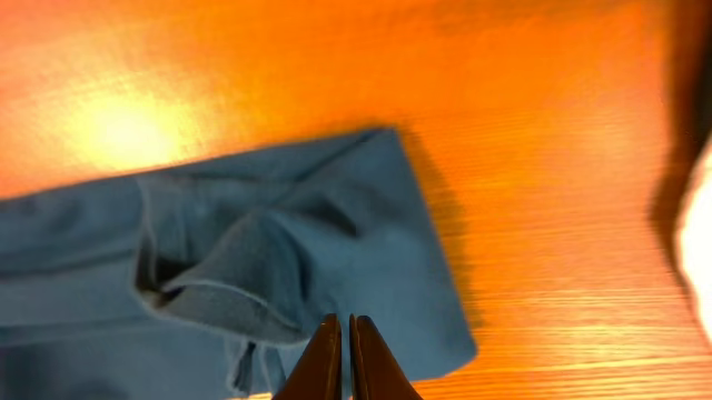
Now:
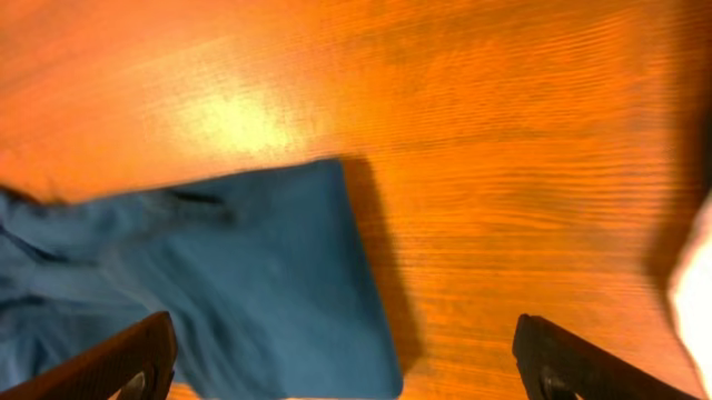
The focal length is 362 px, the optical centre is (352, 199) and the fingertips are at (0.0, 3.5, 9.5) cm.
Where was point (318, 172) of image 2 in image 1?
[380, 141]
